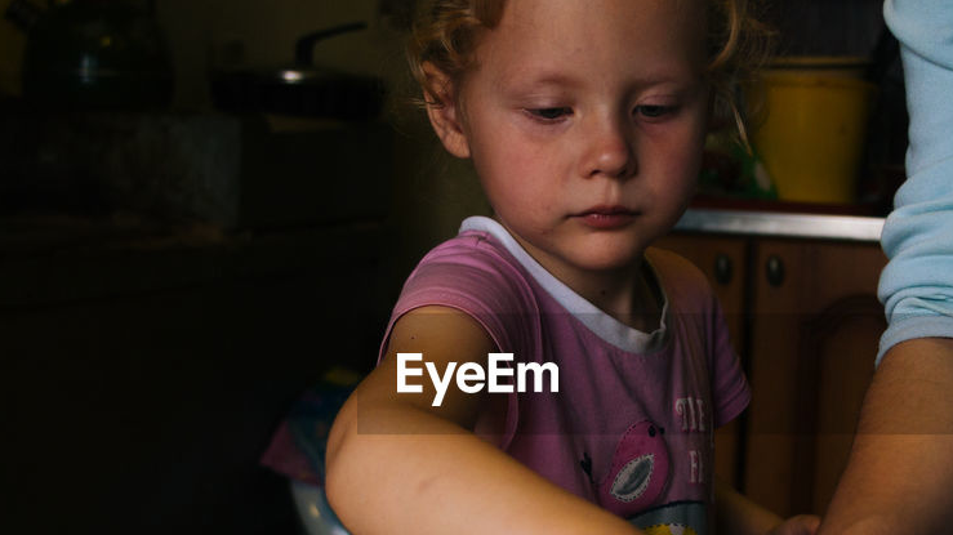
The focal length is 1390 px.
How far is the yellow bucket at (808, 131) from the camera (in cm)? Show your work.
Edge pixels: (808, 56), (808, 205)
Physical span ≈ 27.5 cm
Apparent span = 205 - 56 = 149 px
Depth = focal length · physical span / apparent span = 1390 · 27.5 / 149 = 256.5 cm
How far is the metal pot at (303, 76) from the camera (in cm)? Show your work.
Edge pixels: (220, 110), (367, 74)
Physical span ≈ 29.4 cm
Apparent span = √((367 - 220)² + (110 - 74)²) = 151 px
Depth = focal length · physical span / apparent span = 1390 · 29.4 / 151 = 270.6 cm
